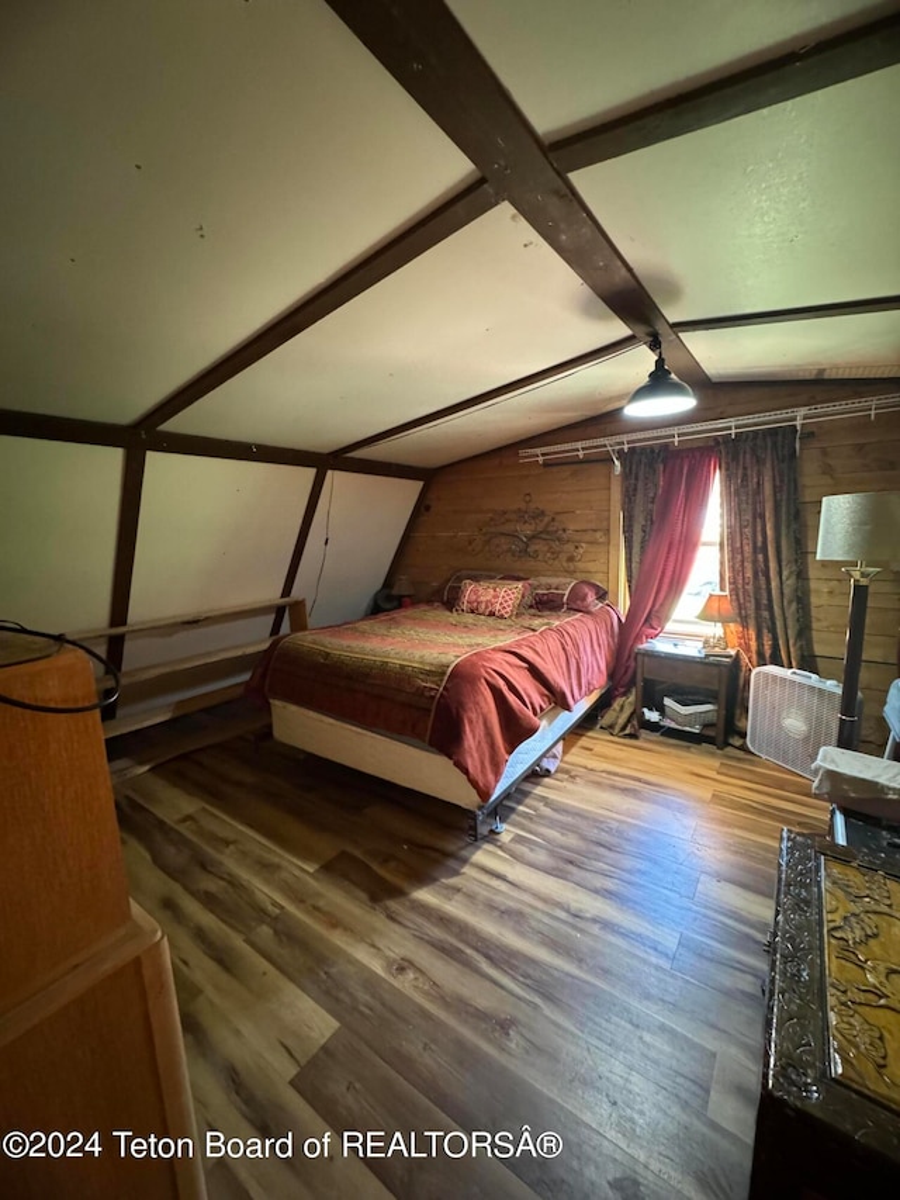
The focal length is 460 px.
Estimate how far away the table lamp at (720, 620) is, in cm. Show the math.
Edge pixels: (711, 592), (724, 649)
Actual size ≈ 34.8 cm
Apparent size = √((724 − 711)² + (649 − 592)²) = 58 px
Depth = focal length × actual size ÷ apparent size = 460 × 34.8 ÷ 58 = 276.0 cm
